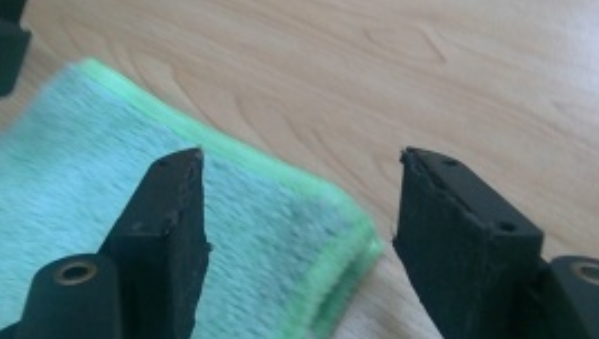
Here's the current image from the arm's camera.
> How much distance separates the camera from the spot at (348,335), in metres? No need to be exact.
0.13m
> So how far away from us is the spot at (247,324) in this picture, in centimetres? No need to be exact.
11cm
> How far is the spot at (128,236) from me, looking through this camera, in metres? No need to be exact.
0.07m
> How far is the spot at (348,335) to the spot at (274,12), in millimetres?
128mm
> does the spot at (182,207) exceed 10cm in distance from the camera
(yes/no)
no
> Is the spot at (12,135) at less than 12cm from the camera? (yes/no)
no
